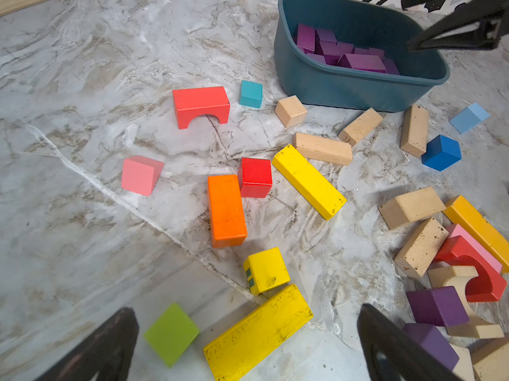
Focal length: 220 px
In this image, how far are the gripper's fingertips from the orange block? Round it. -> 0.10 metres.
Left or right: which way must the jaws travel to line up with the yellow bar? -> Right.
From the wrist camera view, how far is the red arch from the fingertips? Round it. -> 0.20 metres.
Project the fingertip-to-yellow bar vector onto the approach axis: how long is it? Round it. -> 0.15 metres.
